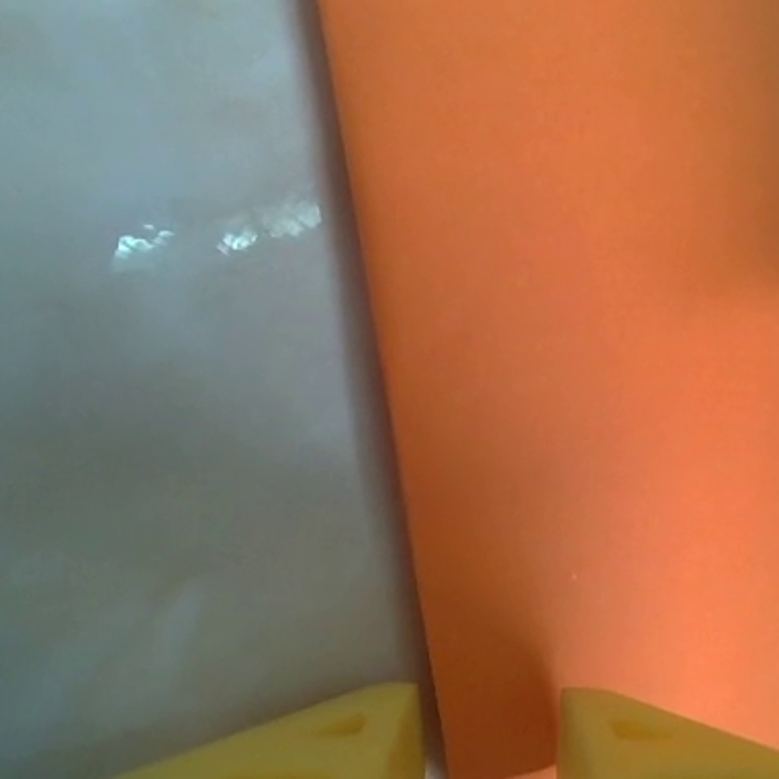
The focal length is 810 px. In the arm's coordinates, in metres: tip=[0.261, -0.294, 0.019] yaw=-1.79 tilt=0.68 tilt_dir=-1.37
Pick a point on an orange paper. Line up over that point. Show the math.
Orange paper: at (614, 135)
Going straight down, the gripper lands at: (465, 706)
Error right in the picture ≈ 0.020 m
Error up in the picture ≈ 0.068 m
Picture right, in the arm's axes = (cos(yaw), sin(yaw)) = (cos(-1.79), sin(-1.79)) = (-0.217, -0.976)
Picture up, in the arm's axes = (-sin(yaw), cos(yaw)) = (0.976, -0.217)
Move = error right * picture right + error up * picture up = 0.020 * (-0.217, -0.976) + 0.068 * (0.976, -0.217) = (0.062, -0.034) m
New position = tip + move = (0.261, -0.294) + (0.062, -0.034) = (0.323, -0.328) m
Distance to move = sqrt(0.062^2 + (-0.034)^2) = 0.071 m
Lined up before the move (within 0.02 m)? 0.071 >= 0.02, so no
